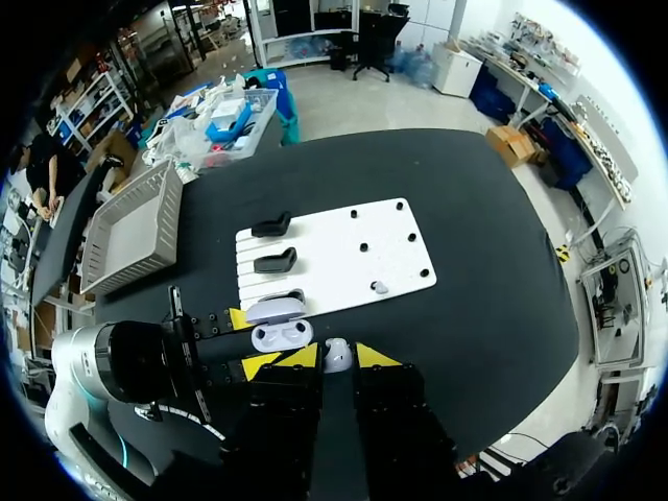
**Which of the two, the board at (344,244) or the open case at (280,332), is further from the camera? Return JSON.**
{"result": "board"}

